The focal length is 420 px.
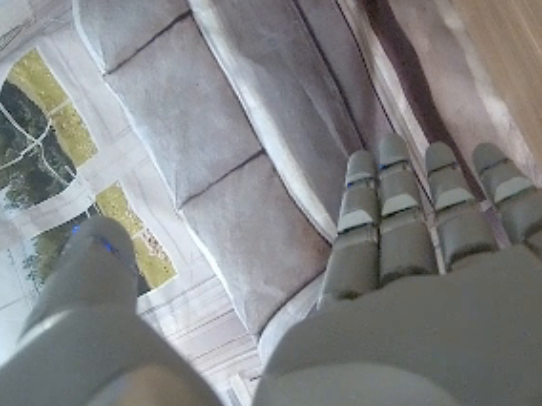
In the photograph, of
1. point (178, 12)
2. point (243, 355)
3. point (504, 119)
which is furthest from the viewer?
point (243, 355)

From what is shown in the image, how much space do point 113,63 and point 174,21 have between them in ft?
0.326

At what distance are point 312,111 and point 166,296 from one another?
33.0cm

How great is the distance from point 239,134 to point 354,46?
182 mm

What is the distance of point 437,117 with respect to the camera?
53.3cm

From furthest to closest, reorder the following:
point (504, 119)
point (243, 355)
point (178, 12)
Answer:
point (243, 355)
point (178, 12)
point (504, 119)

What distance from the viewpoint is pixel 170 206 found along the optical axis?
61.8 cm

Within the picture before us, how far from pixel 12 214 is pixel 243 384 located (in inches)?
17.14

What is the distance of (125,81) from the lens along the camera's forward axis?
606mm

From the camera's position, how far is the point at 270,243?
1.841ft

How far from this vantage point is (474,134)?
524mm

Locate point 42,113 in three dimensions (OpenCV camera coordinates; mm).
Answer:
(-307, -118, 671)

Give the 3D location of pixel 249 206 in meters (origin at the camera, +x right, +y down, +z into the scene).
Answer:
(-0.022, 0.003, 0.565)

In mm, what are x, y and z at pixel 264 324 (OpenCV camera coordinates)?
(-2, 147, 582)

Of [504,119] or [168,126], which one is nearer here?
[504,119]

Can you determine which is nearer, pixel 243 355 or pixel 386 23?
pixel 386 23

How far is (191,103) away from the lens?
1.916 feet

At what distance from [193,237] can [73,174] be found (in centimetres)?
22.6

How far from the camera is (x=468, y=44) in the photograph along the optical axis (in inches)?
20.05

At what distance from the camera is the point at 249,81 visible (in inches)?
21.58

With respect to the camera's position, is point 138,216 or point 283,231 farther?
point 138,216

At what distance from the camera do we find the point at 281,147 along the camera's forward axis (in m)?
0.544

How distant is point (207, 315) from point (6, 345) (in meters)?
0.314
